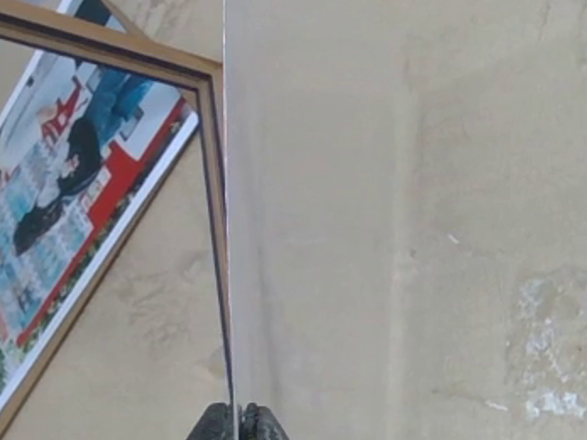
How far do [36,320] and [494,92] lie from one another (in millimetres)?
460

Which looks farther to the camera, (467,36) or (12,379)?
(12,379)

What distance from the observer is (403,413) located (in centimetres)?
42.1

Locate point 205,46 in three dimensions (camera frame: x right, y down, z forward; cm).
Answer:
(-7.5, -14.4, 62.8)

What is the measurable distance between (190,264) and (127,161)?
0.13 m

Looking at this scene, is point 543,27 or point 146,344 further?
point 146,344

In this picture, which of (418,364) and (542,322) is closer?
(542,322)

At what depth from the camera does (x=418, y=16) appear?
19.44 inches

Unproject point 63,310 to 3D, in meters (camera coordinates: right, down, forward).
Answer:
(-0.209, 0.082, 0.652)

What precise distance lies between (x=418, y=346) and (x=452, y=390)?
33 mm

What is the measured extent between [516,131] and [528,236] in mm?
63

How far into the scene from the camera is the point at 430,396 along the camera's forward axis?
41.4cm

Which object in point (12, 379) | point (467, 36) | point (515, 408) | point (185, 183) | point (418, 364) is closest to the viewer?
point (515, 408)

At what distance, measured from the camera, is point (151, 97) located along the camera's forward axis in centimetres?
65.0

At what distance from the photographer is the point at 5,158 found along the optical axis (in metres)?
0.79

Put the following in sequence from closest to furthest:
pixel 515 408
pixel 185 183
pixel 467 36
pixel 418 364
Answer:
pixel 515 408 < pixel 418 364 < pixel 467 36 < pixel 185 183

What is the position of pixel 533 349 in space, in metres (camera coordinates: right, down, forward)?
(0.125, 0.068, 0.385)

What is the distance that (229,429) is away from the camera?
12.4cm

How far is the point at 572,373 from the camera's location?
37.0 centimetres

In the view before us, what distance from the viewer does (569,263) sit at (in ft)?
1.27

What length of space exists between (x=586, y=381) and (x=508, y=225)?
95 mm

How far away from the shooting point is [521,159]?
1.380ft

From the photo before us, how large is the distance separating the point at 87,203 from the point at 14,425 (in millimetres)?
221
